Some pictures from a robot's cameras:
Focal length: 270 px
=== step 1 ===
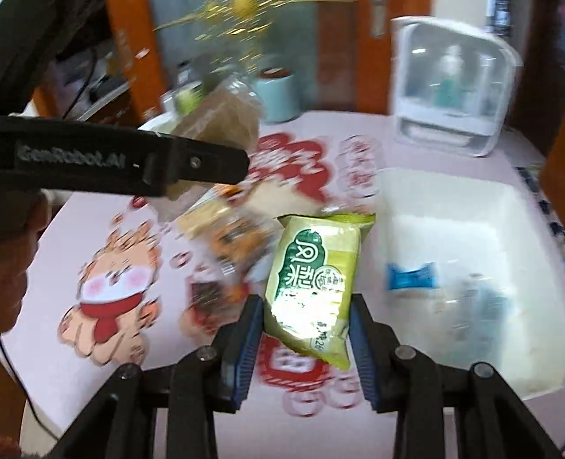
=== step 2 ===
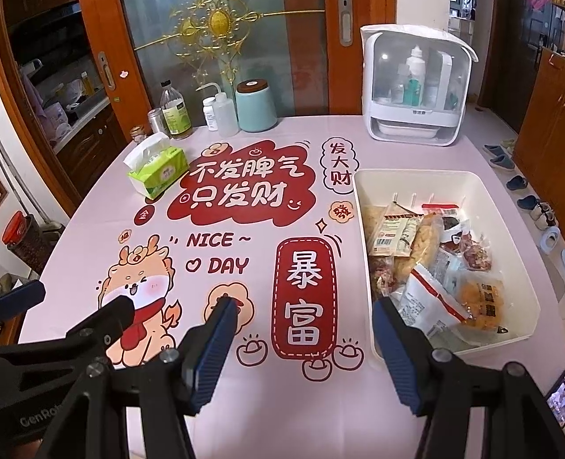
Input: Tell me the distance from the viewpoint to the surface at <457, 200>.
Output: Roughly 17.8 inches.
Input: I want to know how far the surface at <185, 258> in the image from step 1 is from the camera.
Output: Roughly 16.0 inches.
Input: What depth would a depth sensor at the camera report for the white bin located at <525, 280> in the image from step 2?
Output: Roughly 10.2 inches.
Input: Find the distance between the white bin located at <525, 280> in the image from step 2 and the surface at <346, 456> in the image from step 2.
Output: Roughly 13.3 inches.
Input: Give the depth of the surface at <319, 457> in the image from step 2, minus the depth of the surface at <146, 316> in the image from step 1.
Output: -3.8 inches.
